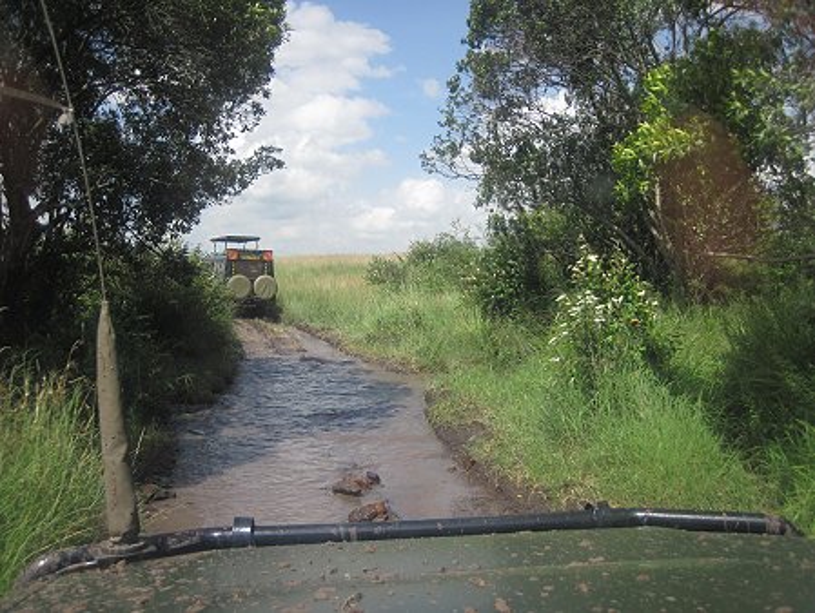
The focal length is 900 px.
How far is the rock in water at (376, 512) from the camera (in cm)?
685.5
